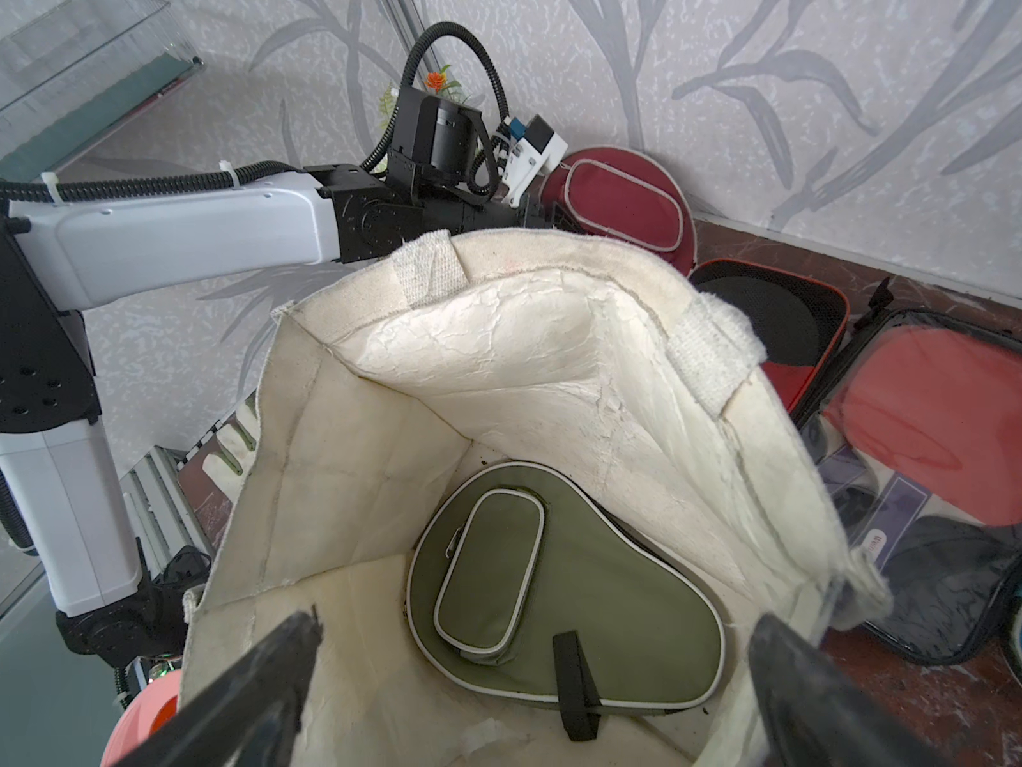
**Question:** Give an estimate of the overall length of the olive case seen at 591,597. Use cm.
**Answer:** Maybe 26.4 cm.

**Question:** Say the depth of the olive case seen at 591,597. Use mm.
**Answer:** I'd estimate 384 mm.

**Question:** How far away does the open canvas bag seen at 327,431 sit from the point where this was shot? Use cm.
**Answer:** Estimated at 29.1 cm.

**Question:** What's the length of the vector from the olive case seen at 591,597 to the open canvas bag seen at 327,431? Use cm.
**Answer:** 26.0 cm or so.

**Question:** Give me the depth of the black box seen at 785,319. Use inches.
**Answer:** Looks like 17.5 in.

